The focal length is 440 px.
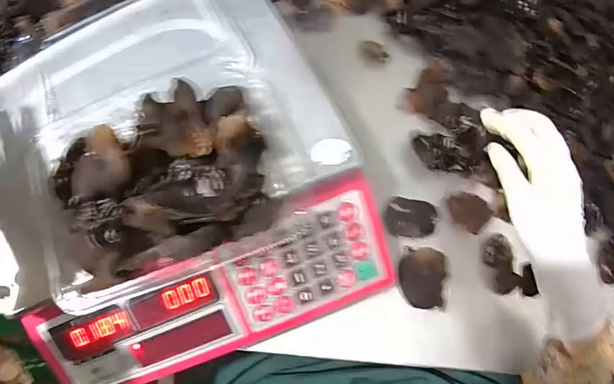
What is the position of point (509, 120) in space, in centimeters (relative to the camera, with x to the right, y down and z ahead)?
(17.3, -6.5, 34.3)

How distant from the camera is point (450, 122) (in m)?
0.426

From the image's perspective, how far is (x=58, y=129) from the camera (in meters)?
0.307

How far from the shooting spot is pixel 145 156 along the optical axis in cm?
28.0

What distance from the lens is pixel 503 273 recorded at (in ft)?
1.298

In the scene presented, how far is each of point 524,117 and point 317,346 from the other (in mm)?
275

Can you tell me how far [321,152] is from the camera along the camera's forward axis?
12.33 inches

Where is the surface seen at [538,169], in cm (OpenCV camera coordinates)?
(17.8, -2.5, 30.5)

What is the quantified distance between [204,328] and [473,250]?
0.260 metres

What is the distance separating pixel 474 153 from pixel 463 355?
0.189 metres

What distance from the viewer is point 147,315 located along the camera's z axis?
0.322 m

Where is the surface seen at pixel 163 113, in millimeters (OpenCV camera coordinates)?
(-86, -50, 261)

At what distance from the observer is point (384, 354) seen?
0.394 m

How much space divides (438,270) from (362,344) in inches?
3.86

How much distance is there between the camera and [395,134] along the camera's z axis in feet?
1.431

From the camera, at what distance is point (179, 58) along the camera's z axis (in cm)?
30.9
